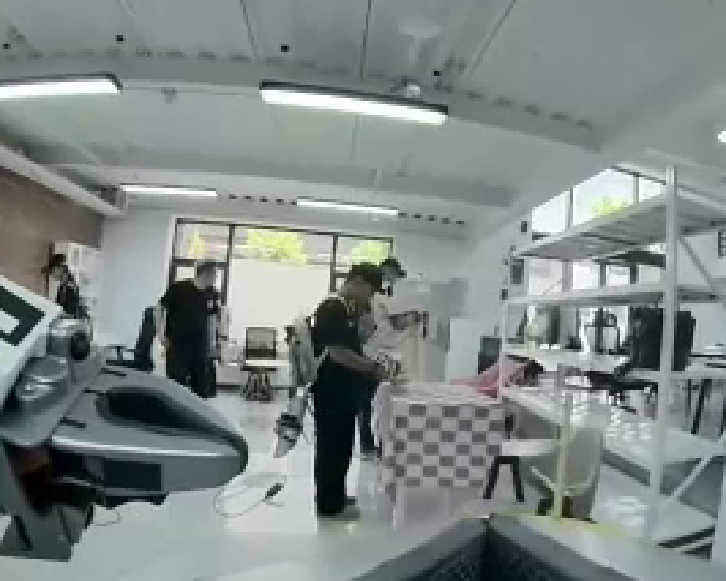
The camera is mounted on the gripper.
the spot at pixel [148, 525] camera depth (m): 2.104
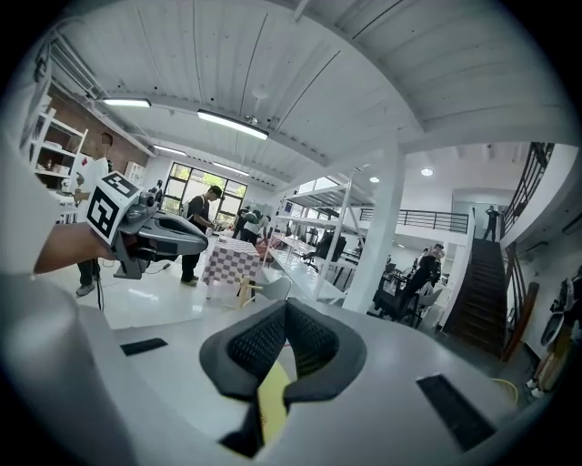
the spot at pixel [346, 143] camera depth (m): 2.015
